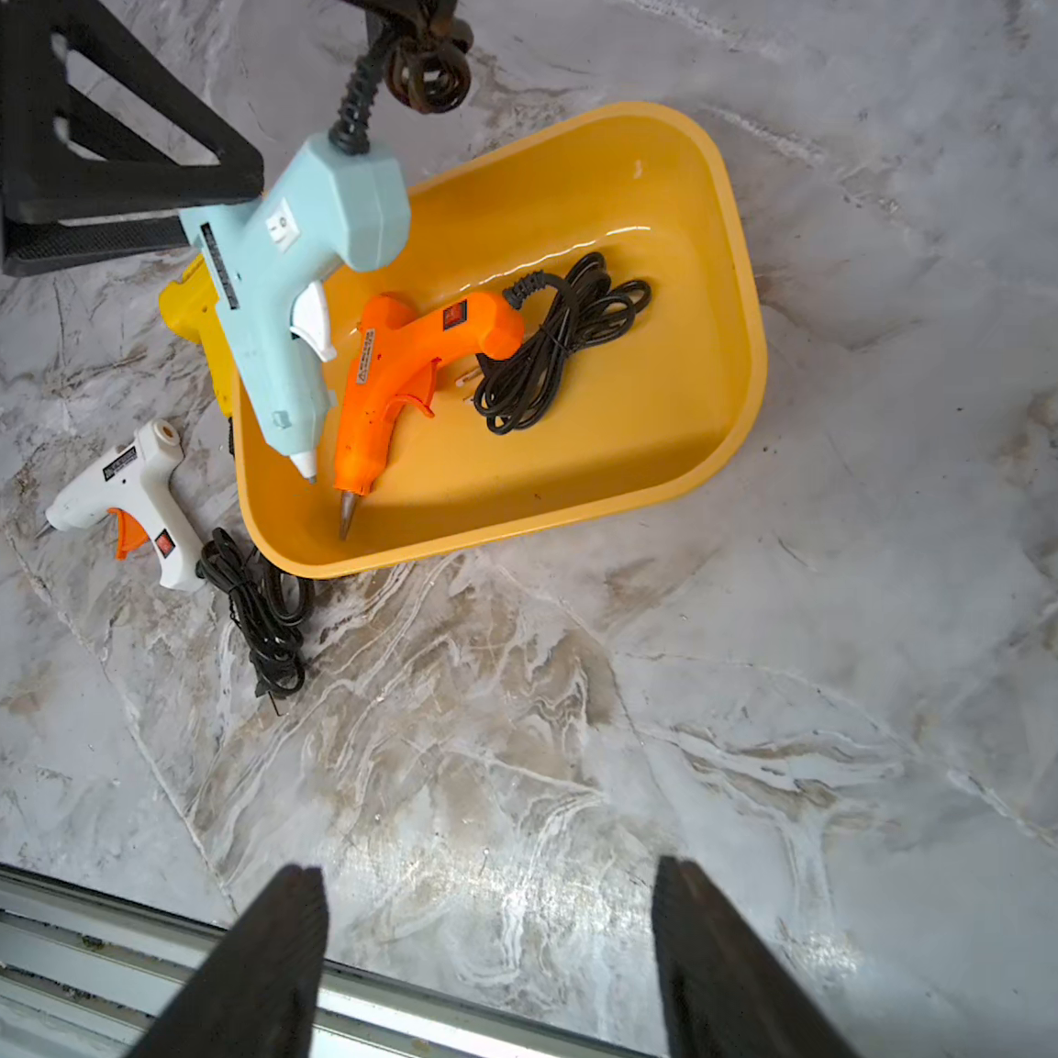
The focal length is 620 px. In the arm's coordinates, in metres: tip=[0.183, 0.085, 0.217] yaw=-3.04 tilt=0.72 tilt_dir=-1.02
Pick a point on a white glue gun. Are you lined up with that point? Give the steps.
White glue gun: pixel (121, 486)
Spot straight below the gripper: (655, 740)
Offset right in the picture ~ -0.323 m
Offset up in the picture ~ 0.133 m
Picture right, in the arm's axes = (cos(yaw), sin(yaw)) = (cos(-3.04), sin(-3.04)) = (-0.995, -0.101)
Picture up, in the arm's axes = (-sin(yaw), cos(yaw)) = (0.101, -0.995)
Move = offset right * picture right + offset up * picture up = -0.323 * (-0.995, -0.101) + 0.133 * (0.101, -0.995) = (0.335, -0.100) m
Target = tip + move = (0.183, 0.085) + (0.335, -0.100) = (0.518, -0.015) m
Distance to move = sqrt(0.335**2 + (-0.100)**2) = 0.350 m
Lined up (within 0.02 m)? 0.350 >= 0.02, so no
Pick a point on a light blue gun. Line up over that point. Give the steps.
Light blue gun: pixel (335, 215)
Spot straight below the gripper: (655, 740)
Offset right in the picture ~ -0.061 m
Offset up in the picture ~ 0.146 m
Picture right, in the arm's axes = (cos(yaw), sin(yaw)) = (cos(-3.04), sin(-3.04)) = (-0.995, -0.101)
Picture up, in the arm's axes = (-sin(yaw), cos(yaw)) = (0.101, -0.995)
Move = offset right * picture right + offset up * picture up = -0.061 * (-0.995, -0.101) + 0.146 * (0.101, -0.995) = (0.075, -0.139) m
Target = tip + move = (0.183, 0.085) + (0.075, -0.139) = (0.258, -0.054) m
Distance to move = sqrt(0.075**2 + (-0.139)**2) = 0.158 m
Lined up to begin with (within 0.02 m)? 0.158 >= 0.02, so no
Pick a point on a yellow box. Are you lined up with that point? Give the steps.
Yellow box: pixel (617, 181)
Spot straight below the gripper: (655, 740)
Offset right in the picture ~ -0.005 m
Offset up in the picture ~ 0.245 m
Picture right, in the arm's axes = (cos(yaw), sin(yaw)) = (cos(-3.04), sin(-3.04)) = (-0.995, -0.101)
Picture up, in the arm's axes = (-sin(yaw), cos(yaw)) = (0.101, -0.995)
Move = offset right * picture right + offset up * picture up = -0.005 * (-0.995, -0.101) + 0.245 * (0.101, -0.995) = (0.030, -0.243) m
Target = tip + move = (0.183, 0.085) + (0.030, -0.243) = (0.213, -0.158) m
Distance to move = sqrt(0.030**2 + (-0.243)**2) = 0.245 m
Lined up (within 0.02 m)? 0.245 >= 0.02, so no
